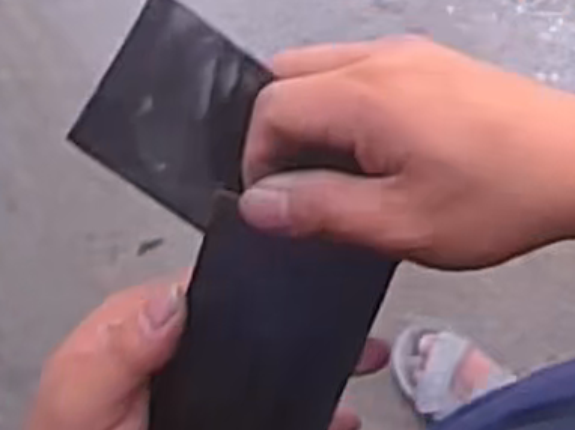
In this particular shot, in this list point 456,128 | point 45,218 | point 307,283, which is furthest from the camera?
point 45,218

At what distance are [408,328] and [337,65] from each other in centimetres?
108.1

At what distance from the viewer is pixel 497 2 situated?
1408 millimetres

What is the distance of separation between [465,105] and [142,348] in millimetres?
148

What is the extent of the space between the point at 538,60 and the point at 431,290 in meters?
0.33

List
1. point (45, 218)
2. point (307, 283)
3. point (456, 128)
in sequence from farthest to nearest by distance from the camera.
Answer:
point (45, 218) > point (307, 283) > point (456, 128)

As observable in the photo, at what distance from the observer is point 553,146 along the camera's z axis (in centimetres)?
34.9

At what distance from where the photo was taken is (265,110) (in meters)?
0.38

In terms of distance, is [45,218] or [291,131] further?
[45,218]

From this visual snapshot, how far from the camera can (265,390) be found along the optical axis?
446 mm

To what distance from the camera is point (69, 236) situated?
1.57 metres

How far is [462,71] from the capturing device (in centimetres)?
35.8

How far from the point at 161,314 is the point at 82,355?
1.54 inches

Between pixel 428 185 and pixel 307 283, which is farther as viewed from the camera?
pixel 307 283

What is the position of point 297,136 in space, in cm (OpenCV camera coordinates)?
(0.3, -2.6, 37.5)

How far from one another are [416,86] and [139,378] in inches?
5.82

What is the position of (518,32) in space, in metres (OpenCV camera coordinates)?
(0.294, -0.232, 1.407)

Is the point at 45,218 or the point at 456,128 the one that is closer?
the point at 456,128

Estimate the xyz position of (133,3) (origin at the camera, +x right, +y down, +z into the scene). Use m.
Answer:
(-0.202, -0.278, 1.495)

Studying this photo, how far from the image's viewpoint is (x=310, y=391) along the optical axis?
1.476 ft

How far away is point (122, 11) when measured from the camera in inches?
59.19

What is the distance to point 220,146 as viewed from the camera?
407 millimetres

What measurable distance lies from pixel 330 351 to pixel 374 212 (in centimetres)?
9.1
